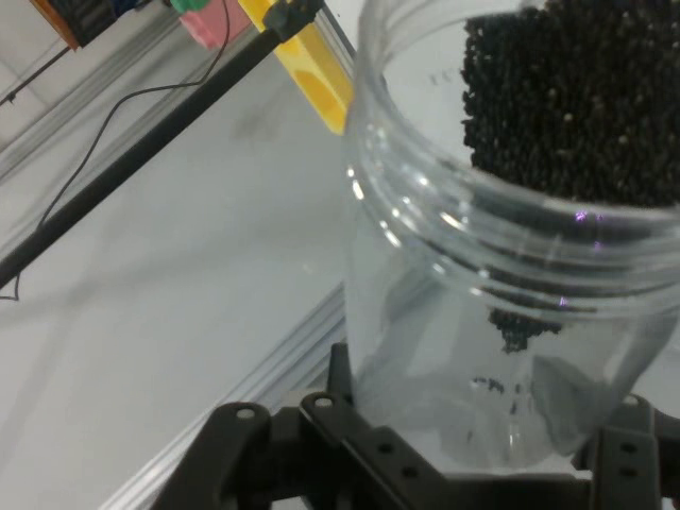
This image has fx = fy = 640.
Is pixel 237,334 less than 47 cm from the camera? Return JSON.
Answer: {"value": false}
Pixel 103,214 is how far from the camera in cm? Return JSON.
Answer: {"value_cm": 188.3}
Nearer to camera: pixel 236,88, or pixel 298,64? Return JSON.
Answer: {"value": "pixel 298,64"}
Of pixel 160,379 and pixel 62,151, which is a longer way from the camera? Return JSON.
Answer: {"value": "pixel 62,151"}
What's the depth of pixel 134,404 in this frame in cm? Return JSON.
Answer: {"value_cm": 117.5}
distance from pixel 236,88 to pixel 160,379 in cm? Return JSON.
Answer: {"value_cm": 113.3}
What's the length of the vector from pixel 103,214 to pixel 62,151 in cm? Return JSON.
Answer: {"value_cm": 127.5}
